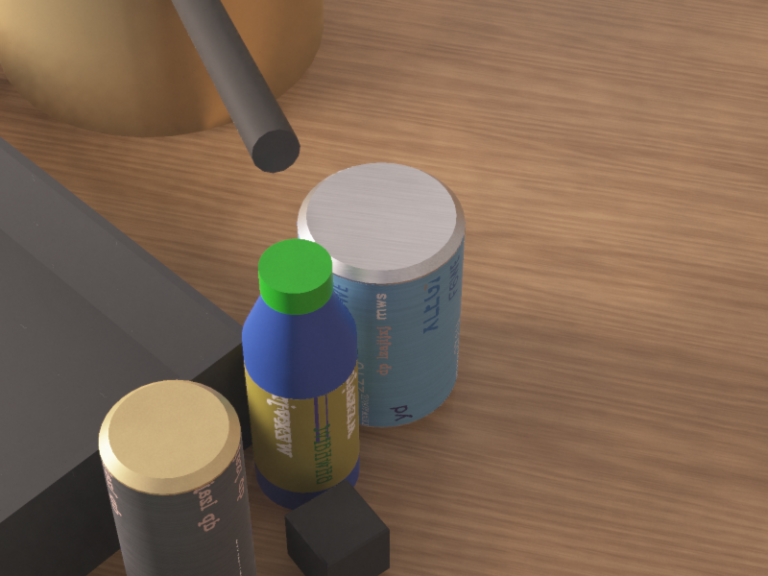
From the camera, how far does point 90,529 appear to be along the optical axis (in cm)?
70.5

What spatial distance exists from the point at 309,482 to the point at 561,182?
0.25 m

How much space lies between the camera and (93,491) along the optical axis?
27.19 inches

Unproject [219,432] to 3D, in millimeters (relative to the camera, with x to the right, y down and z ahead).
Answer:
(-61, 54, 609)

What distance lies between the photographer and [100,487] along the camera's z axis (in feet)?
2.27

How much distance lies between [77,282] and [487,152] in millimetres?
237

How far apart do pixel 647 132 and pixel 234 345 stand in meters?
0.31

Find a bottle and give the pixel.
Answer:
(300,376)

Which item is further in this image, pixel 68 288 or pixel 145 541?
pixel 68 288

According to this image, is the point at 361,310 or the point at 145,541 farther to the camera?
the point at 361,310

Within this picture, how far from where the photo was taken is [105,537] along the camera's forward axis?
718mm

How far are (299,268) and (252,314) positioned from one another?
3.7 cm

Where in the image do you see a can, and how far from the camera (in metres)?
(395, 282), 0.696 metres

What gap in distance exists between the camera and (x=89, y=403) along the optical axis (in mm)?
783

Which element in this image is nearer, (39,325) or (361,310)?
(361,310)

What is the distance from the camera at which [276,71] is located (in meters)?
0.92

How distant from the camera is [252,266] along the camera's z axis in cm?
84.7

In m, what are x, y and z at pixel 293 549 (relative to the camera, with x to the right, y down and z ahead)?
(-0.040, 0.115, 0.719)

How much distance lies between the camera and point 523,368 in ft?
2.63
